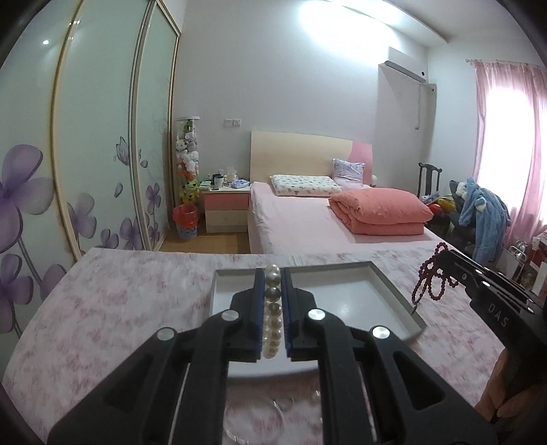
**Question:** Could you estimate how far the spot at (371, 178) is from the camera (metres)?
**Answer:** about 2.37 m

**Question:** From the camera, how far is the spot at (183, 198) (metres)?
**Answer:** about 2.05 m

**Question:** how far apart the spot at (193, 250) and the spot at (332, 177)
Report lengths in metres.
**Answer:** about 1.69 m

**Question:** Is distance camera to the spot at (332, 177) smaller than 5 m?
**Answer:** yes

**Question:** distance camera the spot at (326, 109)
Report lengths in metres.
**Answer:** about 2.10 m

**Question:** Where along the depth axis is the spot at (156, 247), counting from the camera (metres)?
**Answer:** about 1.68 m

